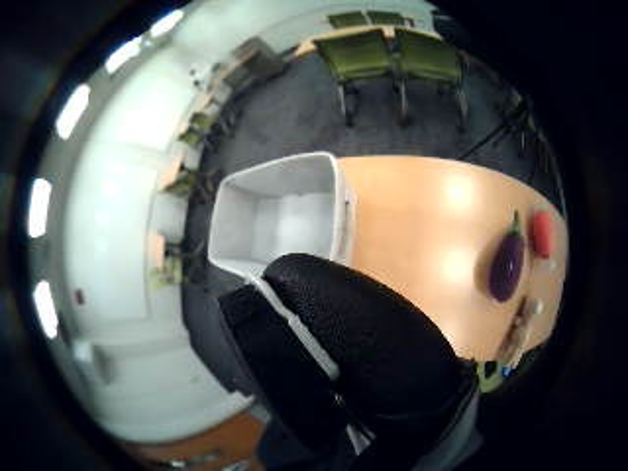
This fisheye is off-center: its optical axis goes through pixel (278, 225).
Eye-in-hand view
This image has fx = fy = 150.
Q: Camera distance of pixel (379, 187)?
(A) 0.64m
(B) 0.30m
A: B
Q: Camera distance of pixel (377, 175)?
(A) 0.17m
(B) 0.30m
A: B
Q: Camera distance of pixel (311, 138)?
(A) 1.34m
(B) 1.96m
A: A
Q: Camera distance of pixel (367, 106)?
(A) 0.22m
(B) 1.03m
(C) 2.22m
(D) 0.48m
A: B
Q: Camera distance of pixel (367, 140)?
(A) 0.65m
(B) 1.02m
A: B
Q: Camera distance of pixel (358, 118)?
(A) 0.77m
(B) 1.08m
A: B
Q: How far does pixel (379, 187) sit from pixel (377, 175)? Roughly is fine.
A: 0.03m
